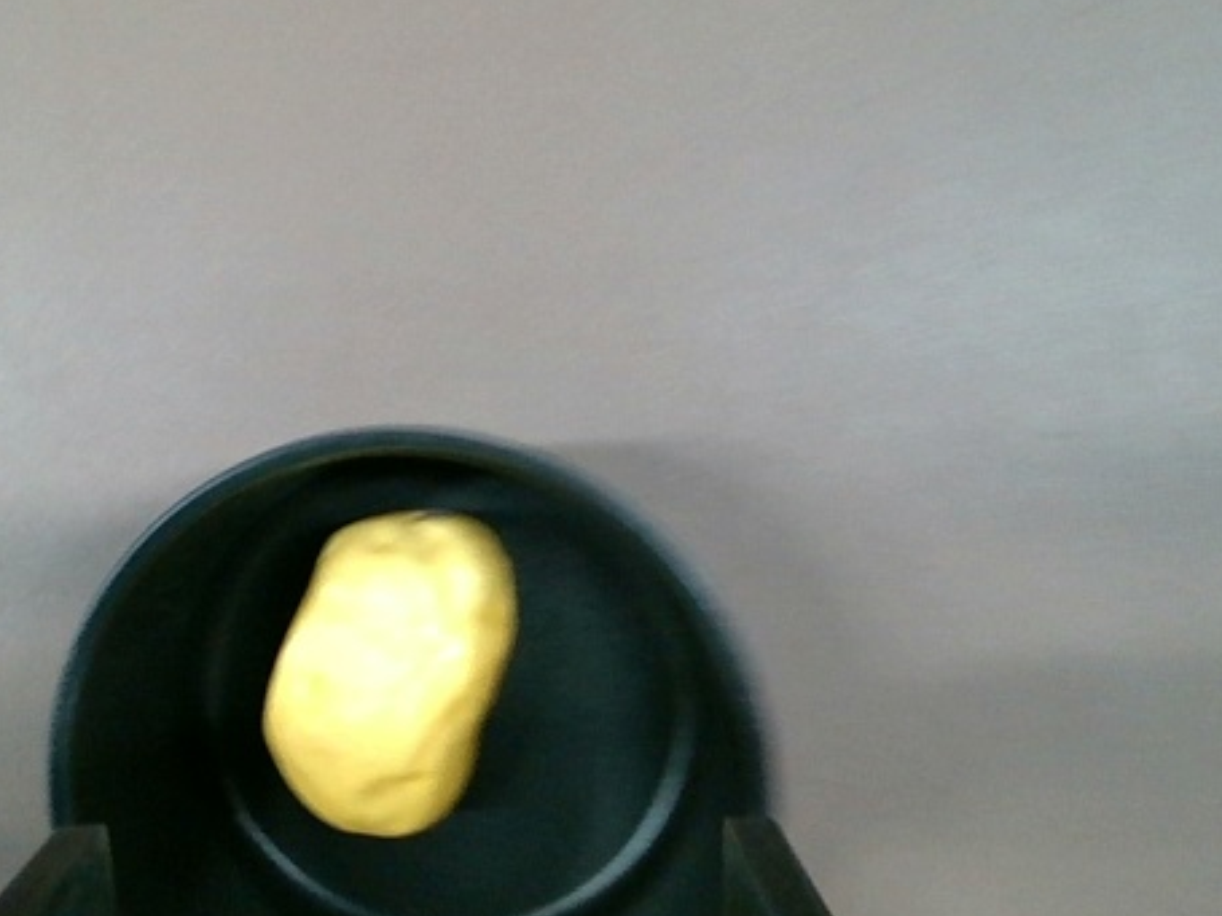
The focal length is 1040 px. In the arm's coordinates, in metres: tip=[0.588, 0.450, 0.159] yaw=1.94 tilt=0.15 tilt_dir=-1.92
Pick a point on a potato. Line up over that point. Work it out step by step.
Potato: at (390, 675)
Where the gripper would land: (491, 676)
Error right in the image: about -0.026 m
Error up in the image: about 0.002 m
Image right, in the arm's axes = (cos(yaw), sin(yaw)) = (cos(1.94), sin(1.94)) = (-0.361, 0.933)
Image up, in the arm's axes = (-sin(yaw), cos(yaw)) = (-0.933, -0.361)
Move = error right * image right + error up * image up = -0.026 * (-0.361, 0.933) + 0.002 * (-0.933, -0.361) = (0.008, -0.025) m
New position = tip + move = (0.588, 0.450) + (0.008, -0.025) = (0.596, 0.425) m
Length of the move = sqrt(0.008^2 + (-0.025)^2) = 0.026 m
Lined up to begin with (within 0.02 m)? 0.026 >= 0.02, so no
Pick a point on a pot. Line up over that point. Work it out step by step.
Pot: at (146, 756)
Where the gripper would land: (491, 676)
Error right in the image: about -0.097 m
Error up in the image: about -0.025 m
Image right, in the arm's axes = (cos(yaw), sin(yaw)) = (cos(1.94), sin(1.94)) = (-0.361, 0.933)
Image up, in the arm's axes = (-sin(yaw), cos(yaw)) = (-0.933, -0.361)
Move = error right * image right + error up * image up = -0.097 * (-0.361, 0.933) + (-0.025) * (-0.933, -0.361) = (0.058, -0.081) m
New position = tip + move = (0.588, 0.450) + (0.058, -0.081) = (0.646, 0.369) m
Length of the move = sqrt(0.058^2 + (-0.081)^2) = 0.100 m
Lined up to begin with (within 0.02 m)? 0.100 >= 0.02, so no
